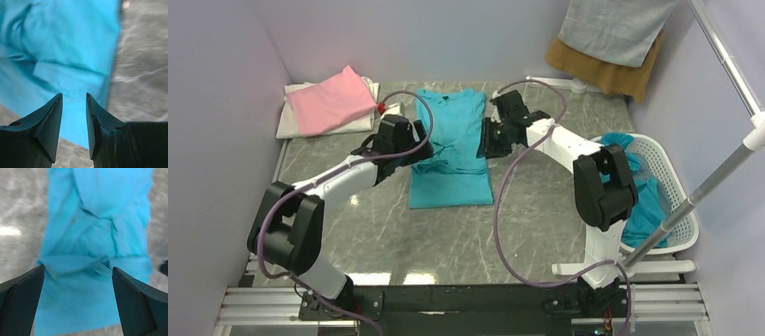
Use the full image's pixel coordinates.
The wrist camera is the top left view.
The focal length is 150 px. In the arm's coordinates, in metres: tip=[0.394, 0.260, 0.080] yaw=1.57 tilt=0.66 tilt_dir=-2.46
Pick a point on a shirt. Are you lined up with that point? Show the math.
Shirt: pixel (57, 38)
Where the gripper would land if lowered straight down: (92, 80)
Offset right in the picture ~ -0.053 m
Offset up in the picture ~ 0.050 m
Picture right, in the arm's axes = (cos(yaw), sin(yaw)) = (cos(1.57), sin(1.57)) = (0.001, 1.000)
Picture up, in the arm's axes = (-sin(yaw), cos(yaw)) = (-1.000, 0.001)
Move = offset right * picture right + offset up * picture up = -0.053 * (0.001, 1.000) + 0.050 * (-1.000, 0.001) = (-0.050, -0.053) m
Goal = tip + move = (0.394, 0.260) + (-0.050, -0.053) = (0.344, 0.207) m
Distance to move = sqrt((-0.050)**2 + (-0.053)**2) = 0.073 m
Lined up (within 0.02 m)? 0.073 >= 0.02, so no
